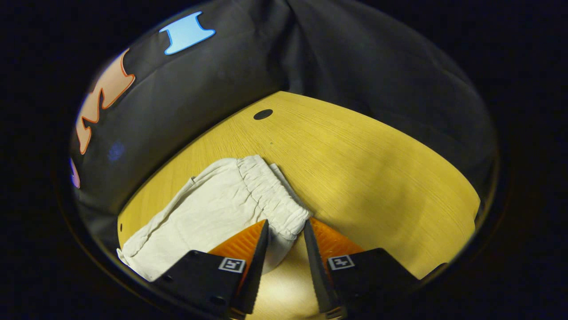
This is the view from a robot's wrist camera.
What's the distance from my viewpoint to pixel (282, 261), in cm? Reply in plain English.

The camera is 11.1 cm from pixel (282, 261).

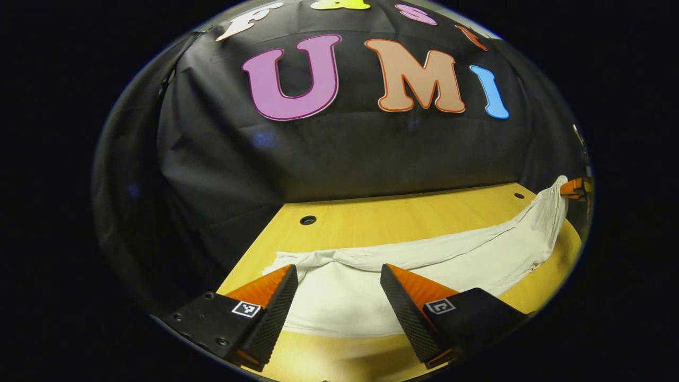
What's the distance from my viewpoint to the off-white cotton trousers at (424, 265), in cm? Reply in plain English.

The camera is 26.6 cm from the off-white cotton trousers at (424, 265).

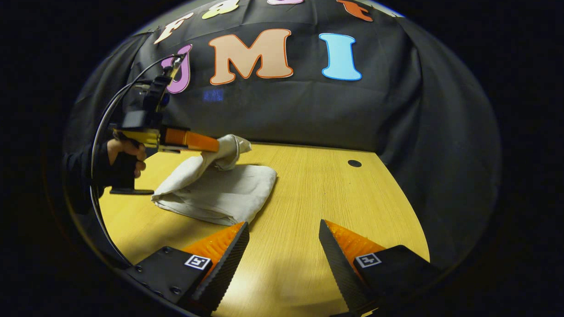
What's the distance from my viewpoint to the yellow wooden table at (310, 215), in cm? Reply in plain English.

The camera is 30.7 cm from the yellow wooden table at (310, 215).

